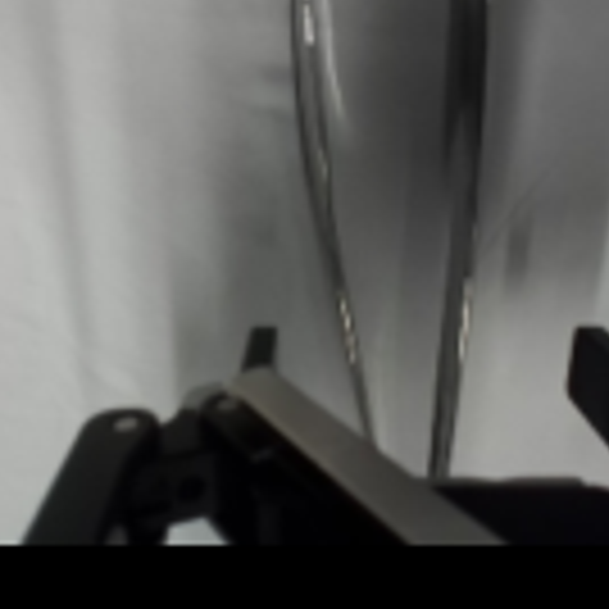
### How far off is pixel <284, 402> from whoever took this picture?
4.1 in

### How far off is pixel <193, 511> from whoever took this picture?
4.2 in

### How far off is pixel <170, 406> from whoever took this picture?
8.9 in

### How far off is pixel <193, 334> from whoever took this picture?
8.4 in

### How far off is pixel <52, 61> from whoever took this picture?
7.2 in

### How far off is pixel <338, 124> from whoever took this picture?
7.3 in

